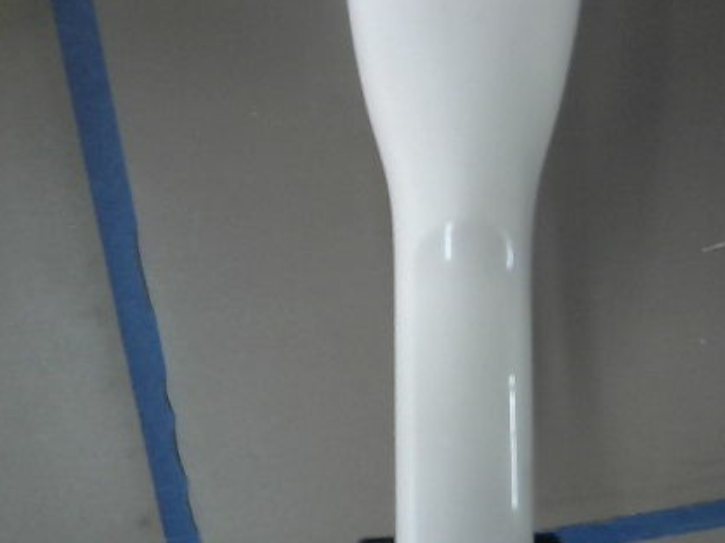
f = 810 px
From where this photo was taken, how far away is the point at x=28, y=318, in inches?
8.6 inches.
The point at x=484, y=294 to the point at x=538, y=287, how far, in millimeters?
101 millimeters.
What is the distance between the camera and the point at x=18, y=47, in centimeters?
20.4 centimeters.
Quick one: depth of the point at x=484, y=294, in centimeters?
13.0 centimeters.
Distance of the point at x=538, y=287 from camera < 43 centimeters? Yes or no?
Yes.
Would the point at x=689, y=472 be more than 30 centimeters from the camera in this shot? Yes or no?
No.
